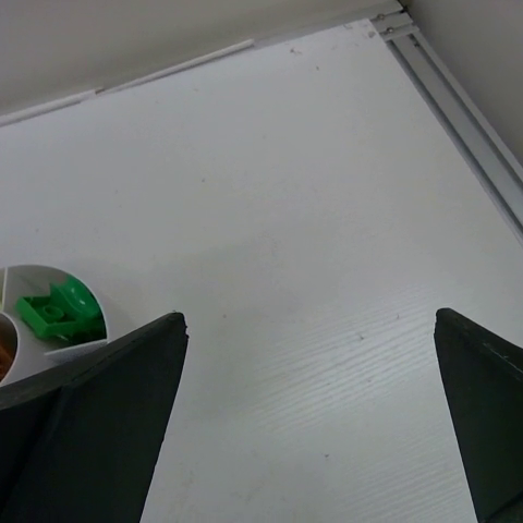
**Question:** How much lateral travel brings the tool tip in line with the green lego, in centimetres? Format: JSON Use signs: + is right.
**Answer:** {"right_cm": -17.0}

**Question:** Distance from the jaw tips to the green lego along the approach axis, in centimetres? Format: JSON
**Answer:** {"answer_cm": 8.1}

